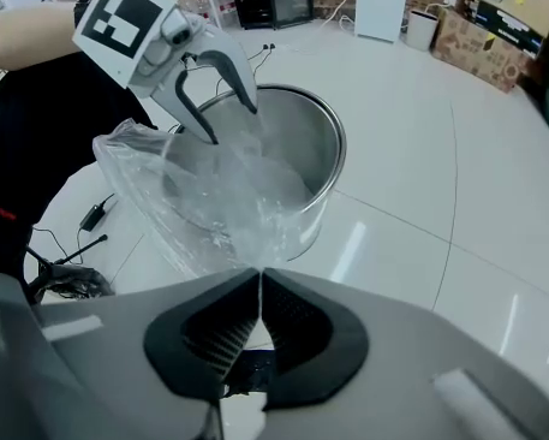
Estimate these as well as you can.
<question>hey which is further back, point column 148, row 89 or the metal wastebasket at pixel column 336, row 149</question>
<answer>The metal wastebasket at pixel column 336, row 149</answer>
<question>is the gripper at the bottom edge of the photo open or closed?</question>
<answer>its fingertips are together, so it looks closed.</answer>
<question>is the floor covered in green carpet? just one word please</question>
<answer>no</answer>
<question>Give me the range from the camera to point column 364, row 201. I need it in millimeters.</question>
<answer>Roughly 468 mm</answer>
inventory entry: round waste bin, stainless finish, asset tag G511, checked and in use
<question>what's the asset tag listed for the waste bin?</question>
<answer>the asset tag listed is G511.</answer>
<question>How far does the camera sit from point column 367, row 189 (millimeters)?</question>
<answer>Roughly 477 mm</answer>
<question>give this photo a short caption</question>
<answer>putting a liner in a bin</answer>
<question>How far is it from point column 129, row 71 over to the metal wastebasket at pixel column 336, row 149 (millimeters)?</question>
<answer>Roughly 228 mm</answer>
